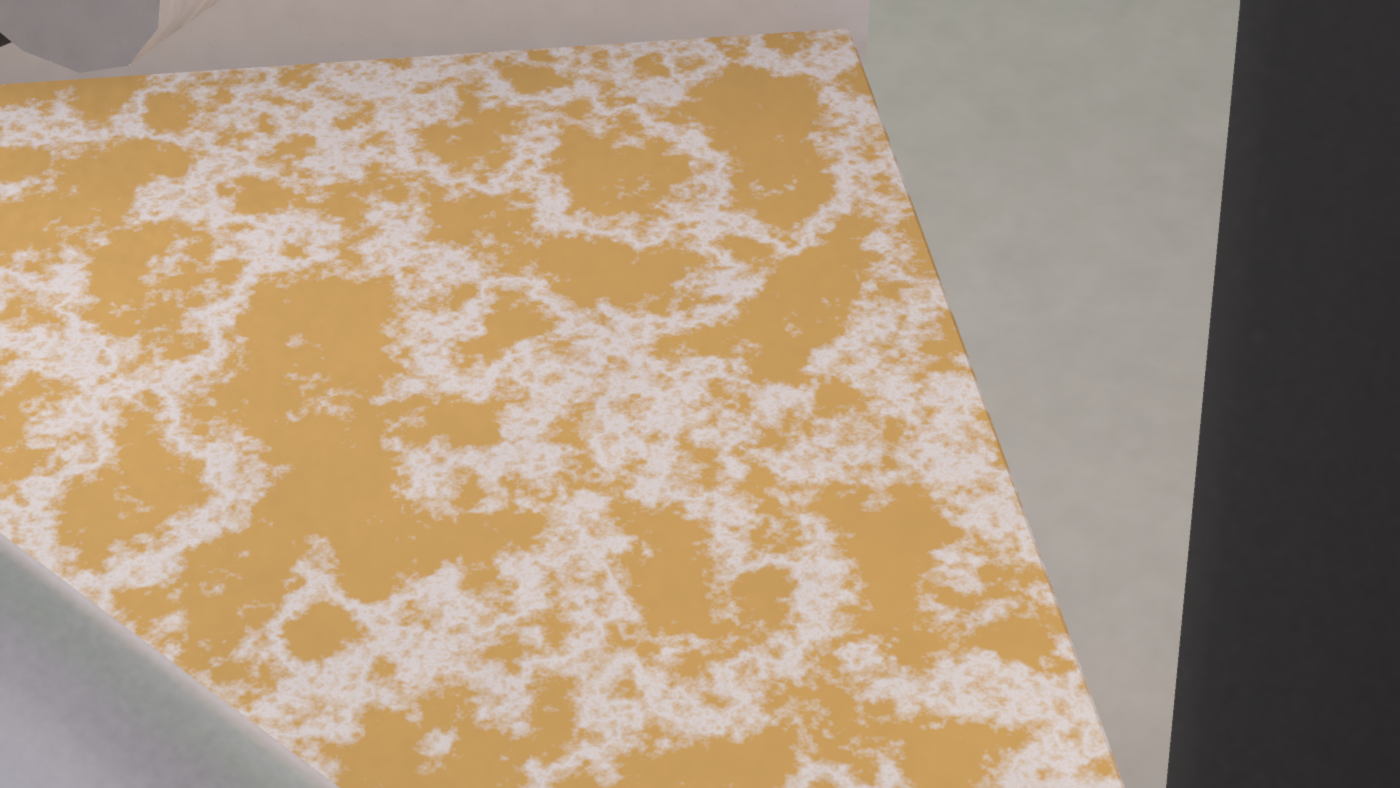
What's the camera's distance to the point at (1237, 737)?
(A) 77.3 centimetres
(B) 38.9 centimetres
B
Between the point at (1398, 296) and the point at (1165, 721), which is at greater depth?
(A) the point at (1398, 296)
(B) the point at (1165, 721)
B
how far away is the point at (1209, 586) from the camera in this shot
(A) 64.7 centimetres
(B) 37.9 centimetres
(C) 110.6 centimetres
B
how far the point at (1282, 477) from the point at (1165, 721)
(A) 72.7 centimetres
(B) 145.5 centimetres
B
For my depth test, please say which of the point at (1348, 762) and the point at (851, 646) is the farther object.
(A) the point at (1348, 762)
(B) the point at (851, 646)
B
